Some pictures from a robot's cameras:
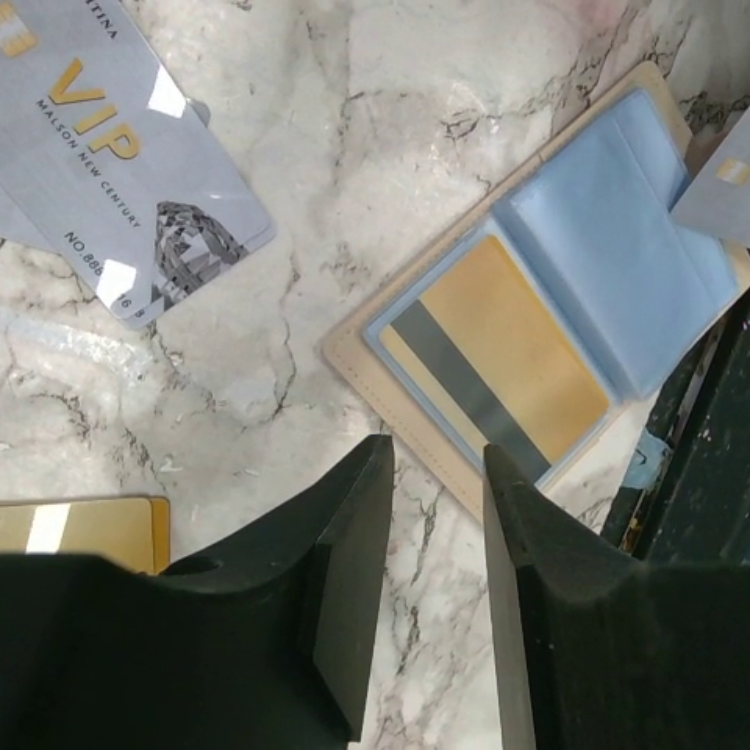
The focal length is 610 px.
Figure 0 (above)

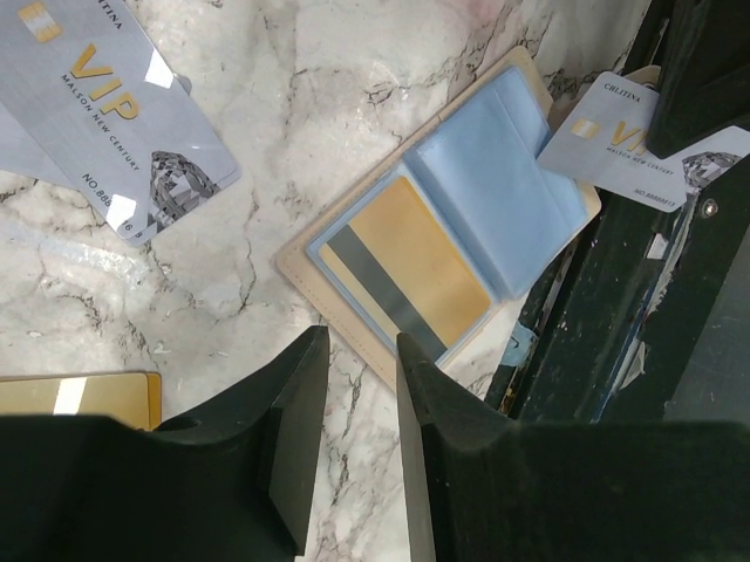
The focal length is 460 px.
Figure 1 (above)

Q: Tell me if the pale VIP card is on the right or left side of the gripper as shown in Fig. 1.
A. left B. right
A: A
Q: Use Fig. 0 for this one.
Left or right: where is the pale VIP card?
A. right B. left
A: B
